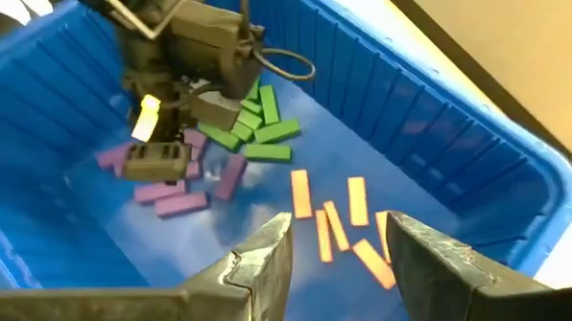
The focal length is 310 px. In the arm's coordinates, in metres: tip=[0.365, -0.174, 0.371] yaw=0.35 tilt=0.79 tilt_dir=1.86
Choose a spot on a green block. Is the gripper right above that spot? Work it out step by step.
Green block: pixel (282, 130)
Spot straight below the gripper: (304, 292)
Offset right in the image ≈ -0.039 m
Offset up in the image ≈ 0.252 m
Image right, in the arm's axes = (cos(yaw), sin(yaw)) = (cos(0.35), sin(0.35)) = (0.939, 0.343)
Image up, in the arm's axes = (-sin(yaw), cos(yaw)) = (-0.343, 0.939)
Move = offset right × image right + offset up × image up = -0.039 × (0.939, 0.343) + 0.252 × (-0.343, 0.939) = (-0.123, 0.223) m
Target = tip + move = (0.365, -0.174) + (-0.123, 0.223) = (0.242, 0.049) m
Distance to move = √((-0.123)² + 0.223²) = 0.255 m
Lined up (within 0.02 m)? 0.255 ≥ 0.02, so no
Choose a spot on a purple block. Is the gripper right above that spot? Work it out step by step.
Purple block: pixel (235, 164)
Spot straight below the gripper: (304, 292)
Offset right in the image ≈ -0.115 m
Offset up in the image ≈ 0.196 m
Image right, in the arm's axes = (cos(yaw), sin(yaw)) = (cos(0.35), sin(0.35)) = (0.939, 0.343)
Image up, in the arm's axes = (-sin(yaw), cos(yaw)) = (-0.343, 0.939)
Move = offset right × image right + offset up × image up = -0.115 × (0.939, 0.343) + 0.196 × (-0.343, 0.939) = (-0.175, 0.145) m
Target = tip + move = (0.365, -0.174) + (-0.175, 0.145) = (0.190, -0.029) m
Distance to move = √((-0.175)² + 0.145²) = 0.227 m
Lined up (within 0.02 m)? 0.227 ≥ 0.02, so no
